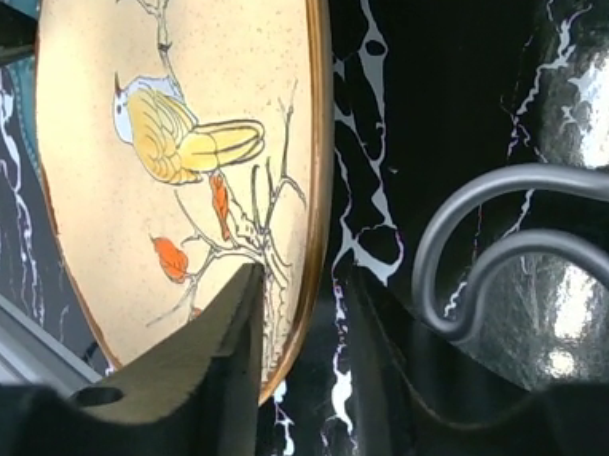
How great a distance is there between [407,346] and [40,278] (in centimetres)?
35.3

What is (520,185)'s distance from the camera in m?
0.09

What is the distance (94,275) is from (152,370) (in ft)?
0.63

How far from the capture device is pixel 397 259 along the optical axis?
0.655 feet

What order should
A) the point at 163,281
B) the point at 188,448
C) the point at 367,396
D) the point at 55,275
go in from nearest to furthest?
the point at 188,448 < the point at 367,396 < the point at 163,281 < the point at 55,275

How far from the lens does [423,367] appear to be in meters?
0.09

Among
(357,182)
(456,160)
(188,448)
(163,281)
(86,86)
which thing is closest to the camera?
(188,448)

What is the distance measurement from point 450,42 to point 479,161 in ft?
0.11

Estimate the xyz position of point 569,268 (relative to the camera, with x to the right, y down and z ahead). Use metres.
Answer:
(0.069, 0.011, 0.162)

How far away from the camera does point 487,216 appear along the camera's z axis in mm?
175

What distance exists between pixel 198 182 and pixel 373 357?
0.408 ft

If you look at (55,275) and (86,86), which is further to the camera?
(55,275)

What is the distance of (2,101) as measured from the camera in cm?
38.3

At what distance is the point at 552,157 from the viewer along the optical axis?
0.16m

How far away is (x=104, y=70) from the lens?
238 millimetres

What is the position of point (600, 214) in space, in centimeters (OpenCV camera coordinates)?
(7.3, -0.3, 15.3)

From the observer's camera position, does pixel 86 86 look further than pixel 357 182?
Yes

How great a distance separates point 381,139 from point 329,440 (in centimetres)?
11.9

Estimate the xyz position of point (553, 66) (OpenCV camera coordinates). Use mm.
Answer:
(62, -40, 153)

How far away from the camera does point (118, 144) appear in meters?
0.24

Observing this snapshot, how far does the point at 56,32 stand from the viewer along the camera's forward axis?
256 mm

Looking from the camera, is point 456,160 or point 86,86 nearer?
point 456,160

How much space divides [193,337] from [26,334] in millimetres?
391
